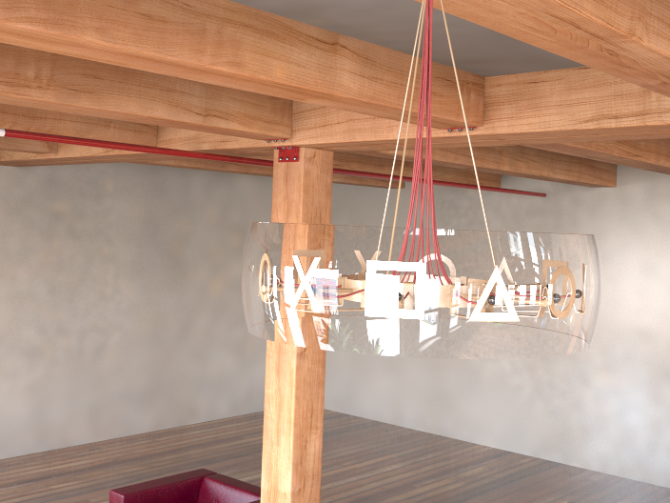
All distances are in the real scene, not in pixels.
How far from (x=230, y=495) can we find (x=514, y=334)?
17.1 ft

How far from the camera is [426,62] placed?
1.91 meters

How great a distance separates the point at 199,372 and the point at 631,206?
18.7ft

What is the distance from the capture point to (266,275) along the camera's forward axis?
5.57 ft

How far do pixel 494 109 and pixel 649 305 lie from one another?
5247 mm

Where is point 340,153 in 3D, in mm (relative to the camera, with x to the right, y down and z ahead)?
(51, -925, 7969)

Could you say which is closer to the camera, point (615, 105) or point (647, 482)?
point (615, 105)

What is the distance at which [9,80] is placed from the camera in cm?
408

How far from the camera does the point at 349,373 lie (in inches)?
462

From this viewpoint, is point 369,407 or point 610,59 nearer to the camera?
point 610,59

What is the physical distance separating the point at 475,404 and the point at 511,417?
1.70 ft

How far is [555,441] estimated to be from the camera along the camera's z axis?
960cm

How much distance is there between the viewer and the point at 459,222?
414 inches

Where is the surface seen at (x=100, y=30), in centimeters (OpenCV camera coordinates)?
(-77, -72, 278)

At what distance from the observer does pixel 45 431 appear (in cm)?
942

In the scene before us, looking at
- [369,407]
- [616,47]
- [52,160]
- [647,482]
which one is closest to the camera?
[616,47]

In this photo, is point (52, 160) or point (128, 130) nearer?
point (128, 130)

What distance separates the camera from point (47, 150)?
291 inches

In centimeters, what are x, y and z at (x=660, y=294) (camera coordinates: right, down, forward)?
(343, 46, 877)

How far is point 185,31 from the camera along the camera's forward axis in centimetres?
302

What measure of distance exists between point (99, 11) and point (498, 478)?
7310mm

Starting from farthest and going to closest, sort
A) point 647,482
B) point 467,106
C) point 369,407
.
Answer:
1. point 369,407
2. point 647,482
3. point 467,106

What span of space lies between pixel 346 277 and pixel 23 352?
8.39 meters
